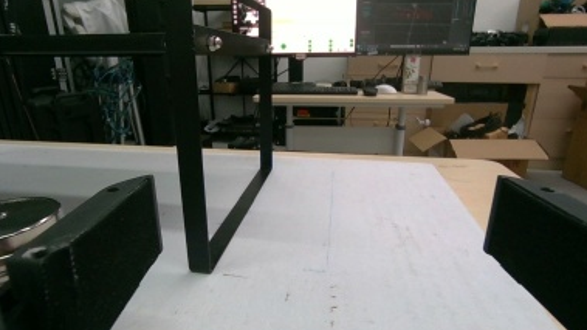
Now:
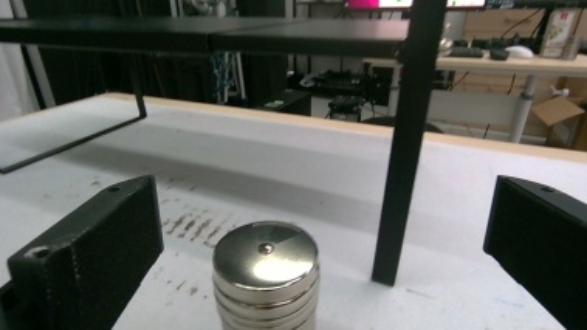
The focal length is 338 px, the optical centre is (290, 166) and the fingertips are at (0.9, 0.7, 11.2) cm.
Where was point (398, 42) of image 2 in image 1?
[166, 34]
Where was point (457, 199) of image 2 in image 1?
[296, 197]
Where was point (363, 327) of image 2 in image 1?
[167, 312]
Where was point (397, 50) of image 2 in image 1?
[164, 41]
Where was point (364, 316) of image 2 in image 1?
[172, 303]
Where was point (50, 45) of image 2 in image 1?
out of view
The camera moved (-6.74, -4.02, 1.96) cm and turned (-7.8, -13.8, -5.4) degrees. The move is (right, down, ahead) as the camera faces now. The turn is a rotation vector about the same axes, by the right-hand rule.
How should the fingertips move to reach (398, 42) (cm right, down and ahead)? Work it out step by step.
Match in image 1: (166, 34)
Lens distortion: small
Corrected for the turn = (166, 34) rotated by (7.8, 13.8, 5.4) degrees = (262, -21)
Parallax in x = 262 - 398 = -136 px
Pixels from centre = 262 - 290 = -28 px
Depth = (focal length * move right - pixels from centre * move ahead) / parallax = (338 * (-6.74) - (-28) * 1.96) / (-136) = (-2278.12 - (-54.88)) / (-136) = -2223.24 / (-136) = 16.3 cm
Right of the camera = (x - centre x) * depth / focal length = (398 - 290) * 16.3 / 338 = 5.2 cm
Down from the camera = (y - centre y) * depth / focal length = (42 - 166) * 16.3 / 338 = -6.0 cm
Offset = (right, down, depth) - fingertips = (5.2, -6.0, 16.3) - (0.9, 0.7, 11.2) = (4.3, -6.7, 5.1) cm
Would the fingertips close on that exact spot? no
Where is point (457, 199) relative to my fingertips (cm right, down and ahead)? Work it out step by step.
Match in image 1: (296, 197)
Lens distortion: small
Corrected for the turn = (296, 197) rotated by (7.8, 13.8, 5.4) degrees = (378, 155)
Parallax in x = 378 - 457 = -79 px
Pixels from centre = 378 - 290 = 88 px
Depth = (focal length * move right - pixels from centre * move ahead) / parallax = (338 * (-6.74) - 88 * 1.96) / (-79) = (-2278.12 - 172.48) / (-79) = -2450.6 / (-79) = 31.0 cm
Right of the camera = (x - centre x) * depth / focal length = (457 - 290) * 31.0 / 338 = 15.3 cm
Down from the camera = (y - centre y) * depth / focal length = (199 - 166) * 31.0 / 338 = 3.0 cm
Offset = (right, down, depth) - fingertips = (15.3, 3.0, 31.0) - (0.9, 0.7, 11.2) = (14.4, 2.3, 19.8) cm
Would the fingertips close on that exact spot? no
